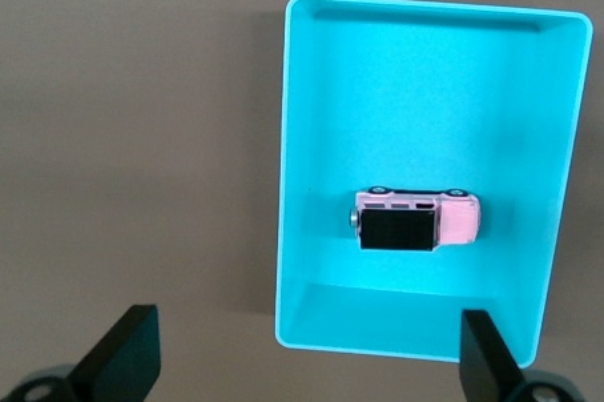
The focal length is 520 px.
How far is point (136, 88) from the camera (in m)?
0.535
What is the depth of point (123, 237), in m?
0.576
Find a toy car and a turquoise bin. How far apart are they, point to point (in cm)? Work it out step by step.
Toy car: at (393, 220), depth ≈ 49.5 cm
Turquoise bin: at (426, 96), depth ≈ 51.6 cm
Gap in the image plane ≈ 12.5 cm
Depth gap = 51.6 - 49.5 = 2.1 cm
Straight-line distance = √(gap in the image plane² + depth gap²) = √(12.5² + 2.1²) = 12.7 cm
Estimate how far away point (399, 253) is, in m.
0.557
